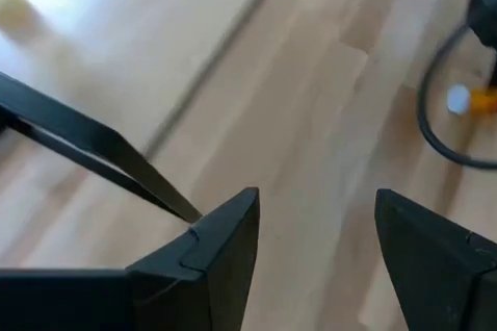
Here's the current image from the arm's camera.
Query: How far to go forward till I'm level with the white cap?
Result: 25.3 cm
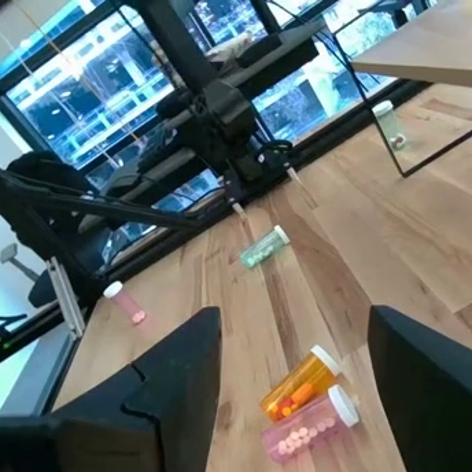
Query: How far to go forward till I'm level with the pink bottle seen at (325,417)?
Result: 14.8 cm
